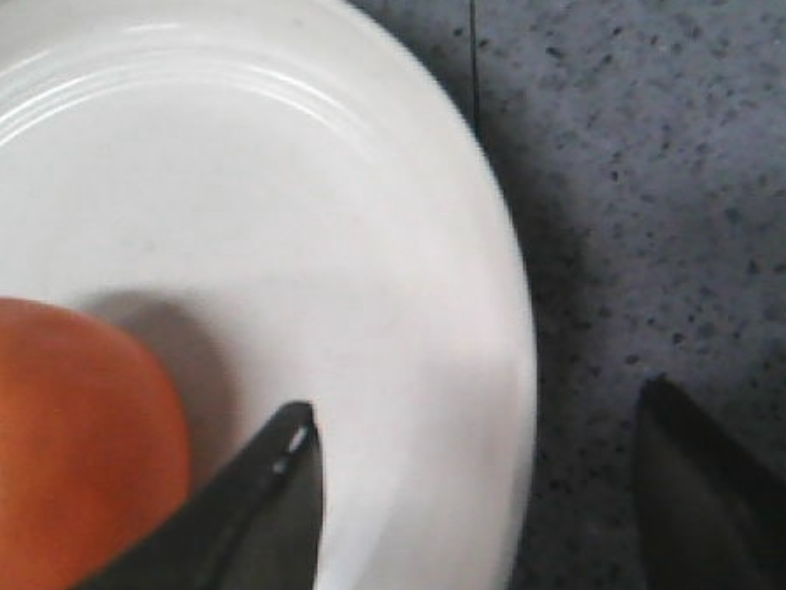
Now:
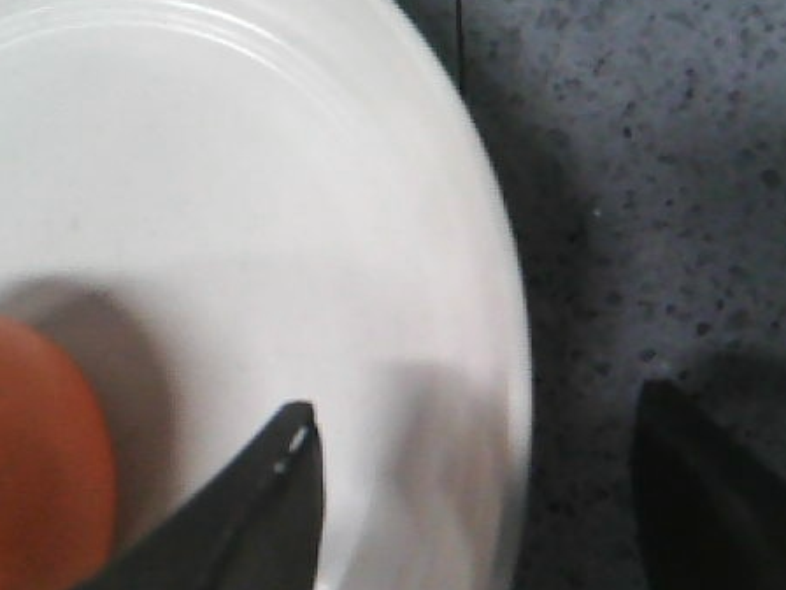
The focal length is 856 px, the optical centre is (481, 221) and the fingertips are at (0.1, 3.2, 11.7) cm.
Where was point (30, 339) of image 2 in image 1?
[116, 336]
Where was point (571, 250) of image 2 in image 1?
[568, 272]
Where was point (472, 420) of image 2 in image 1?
[488, 409]
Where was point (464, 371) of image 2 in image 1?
[481, 368]
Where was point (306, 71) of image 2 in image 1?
[347, 121]
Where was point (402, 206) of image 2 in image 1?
[429, 232]
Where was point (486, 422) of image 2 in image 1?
[499, 411]
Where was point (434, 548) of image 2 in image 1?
[454, 518]
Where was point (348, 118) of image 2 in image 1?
[383, 159]
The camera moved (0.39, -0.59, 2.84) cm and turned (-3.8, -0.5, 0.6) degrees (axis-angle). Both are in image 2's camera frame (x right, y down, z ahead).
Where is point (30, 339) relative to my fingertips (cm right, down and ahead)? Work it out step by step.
In image 1: (116, 336)
Lens distortion: small
With the camera's turn undone = (116, 336) rotated by (3.8, 0.5, -0.6) degrees = (128, 282)
Disparity in x = 128 - 30 = 98 px
Pixels from centre = 128 - 481 = -353 px
Depth = (focal length * move right - pixels from centre * move ahead) / disparity = (856 * 0.39 - (-353) * 2.84) / 98 = (333.84 - (-1002.52)) / 98 = 1336.36 / 98 = 13.6 cm
Right of the camera = (x - centre x) * depth / focal length = (30 - 481) * 13.6 / 856 = -7.2 cm
Down from the camera = (y - centre y) * depth / focal length = (339 - 221) * 13.6 / 856 = 1.9 cm
From the fingertips = (right, down, depth) - fingertips = (-7.2, 1.9, 13.6) - (0.1, 3.2, 11.7) = (-7.3, -1.3, 1.9) cm
Would closing now pinch that exact spot? no
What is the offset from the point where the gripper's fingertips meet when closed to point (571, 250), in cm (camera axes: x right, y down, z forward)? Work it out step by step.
In image 1: (568, 272)
Lens distortion: small
With the camera's turn undone = (568, 272) rotated by (3.8, 0.5, -0.6) degrees = (576, 214)
Disparity in y = 214 - 250 = -36 px
Pixels from centre = 214 - 221 = -7 px
Depth = (focal length * move down - pixels from centre * move ahead) / disparity = (856 * (-0.59) - (-7) * 2.84) / (-36) = (-505.04 - (-19.88)) / (-36) = -485.16 / (-36) = 13.5 cm
Right of the camera = (x - centre x) * depth / focal length = (571 - 481) * 13.5 / 856 = 1.4 cm
Down from the camera = (y - centre y) * depth / focal length = (250 - 221) * 13.5 / 856 = 0.5 cm
From the fingertips = (right, down, depth) - fingertips = (1.4, 0.5, 13.5) - (0.1, 3.2, 11.7) = (1.3, -2.7, 1.8) cm
Would closing now pinch that exact spot? no
